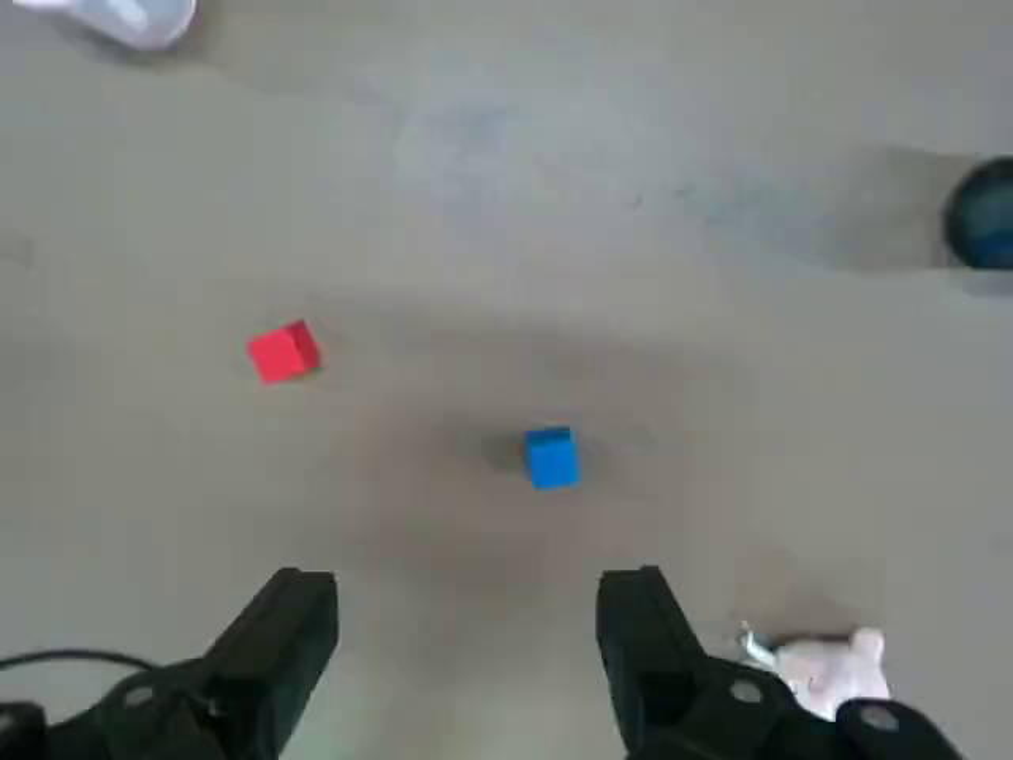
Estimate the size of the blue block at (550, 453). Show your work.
Actual size: about 4.9 cm
Edge pixels: (547, 426), (554, 487)
Apparent size = sqrt((554 - 547)^2 + (487 - 426)^2) = 61 px
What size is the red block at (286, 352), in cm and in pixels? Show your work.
Actual size: about 4.8 cm
Edge pixels: (253, 365), (315, 342)
Apparent size = sqrt((315 - 253)^2 + (365 - 342)^2) = 66 px
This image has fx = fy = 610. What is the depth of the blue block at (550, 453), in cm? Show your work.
Distance from the camera = focal length * actual size / apparent size = 610 * 4.9 / 61 = 49.0 cm
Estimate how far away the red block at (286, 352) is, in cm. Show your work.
Distance from the camera = focal length * actual size / apparent size = 610 * 4.8 / 66 = 44.4 cm
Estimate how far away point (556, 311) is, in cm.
46.8
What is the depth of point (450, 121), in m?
0.43
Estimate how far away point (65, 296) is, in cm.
46.6
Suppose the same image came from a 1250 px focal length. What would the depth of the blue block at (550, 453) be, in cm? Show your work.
Distance from the camera = focal length * actual size / apparent size = 1250 * 4.9 / 61 = 100.4 cm
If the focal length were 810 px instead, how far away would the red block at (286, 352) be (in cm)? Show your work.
Distance from the camera = focal length * actual size / apparent size = 810 * 4.8 / 66 = 58.9 cm
